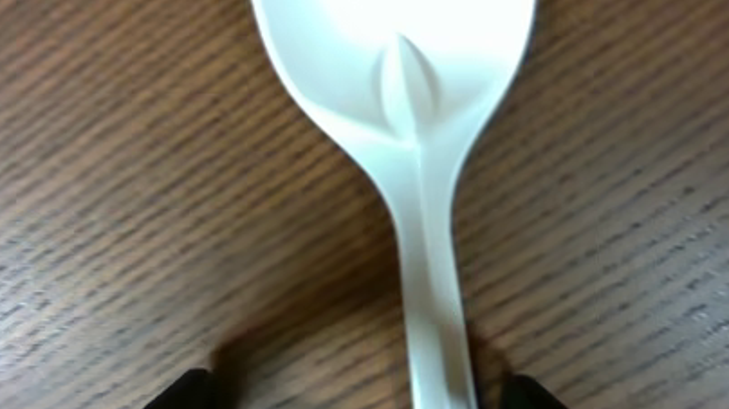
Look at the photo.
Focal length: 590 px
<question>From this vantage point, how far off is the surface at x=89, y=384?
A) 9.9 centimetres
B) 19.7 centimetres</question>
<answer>A</answer>
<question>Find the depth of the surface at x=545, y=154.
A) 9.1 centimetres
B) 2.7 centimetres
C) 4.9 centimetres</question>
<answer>A</answer>
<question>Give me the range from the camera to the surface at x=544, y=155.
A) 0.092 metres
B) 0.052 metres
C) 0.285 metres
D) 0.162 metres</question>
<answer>A</answer>
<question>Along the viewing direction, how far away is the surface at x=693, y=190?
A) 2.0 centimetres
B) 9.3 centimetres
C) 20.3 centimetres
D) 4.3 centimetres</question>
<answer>B</answer>
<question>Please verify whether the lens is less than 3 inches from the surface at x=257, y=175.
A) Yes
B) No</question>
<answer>B</answer>
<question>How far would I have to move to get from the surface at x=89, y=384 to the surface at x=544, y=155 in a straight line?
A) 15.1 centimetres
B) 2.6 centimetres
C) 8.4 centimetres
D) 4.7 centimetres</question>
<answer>C</answer>
